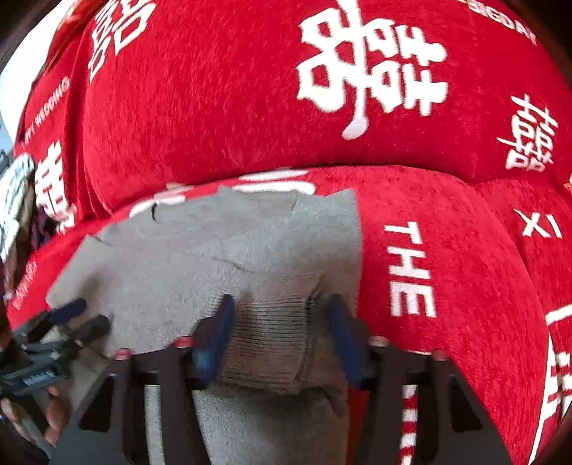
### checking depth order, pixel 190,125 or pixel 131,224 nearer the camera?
pixel 190,125

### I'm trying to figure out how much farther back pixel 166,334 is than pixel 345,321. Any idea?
41 millimeters

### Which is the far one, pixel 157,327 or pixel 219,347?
pixel 157,327

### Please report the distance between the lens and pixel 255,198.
240 millimeters

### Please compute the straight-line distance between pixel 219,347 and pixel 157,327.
90 millimeters

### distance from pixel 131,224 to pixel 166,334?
240 millimeters

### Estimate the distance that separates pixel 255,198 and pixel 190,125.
140 millimeters

